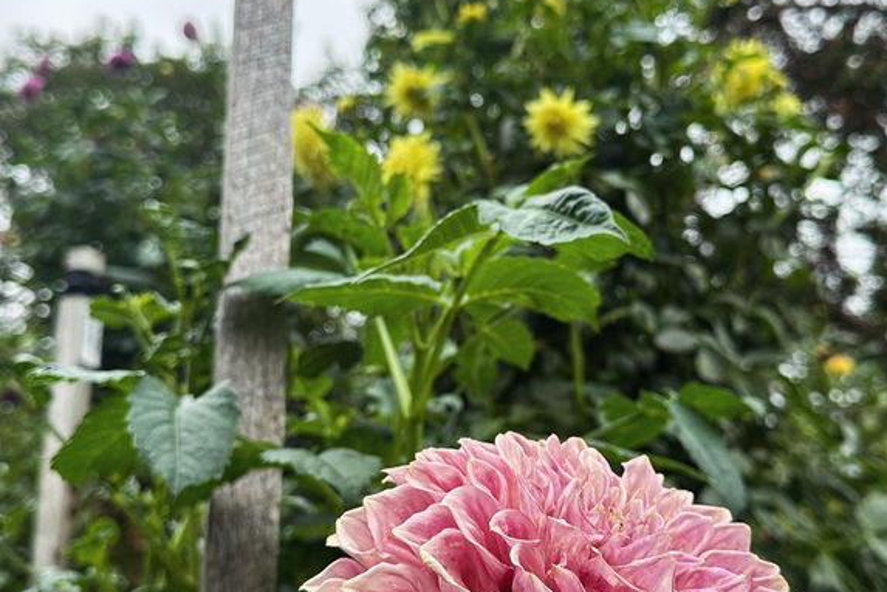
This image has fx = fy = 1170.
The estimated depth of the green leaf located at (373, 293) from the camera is 23.1 inches.
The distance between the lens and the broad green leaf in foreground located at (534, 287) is 24.0 inches.
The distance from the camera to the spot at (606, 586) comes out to 15.9 inches.
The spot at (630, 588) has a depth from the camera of 15.8 inches.
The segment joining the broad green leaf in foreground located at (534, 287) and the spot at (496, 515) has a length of 8.6 inches.
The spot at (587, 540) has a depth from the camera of 16.0 inches.
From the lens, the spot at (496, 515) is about 16.0 inches away.
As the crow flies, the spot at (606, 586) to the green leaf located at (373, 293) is 9.1 inches.
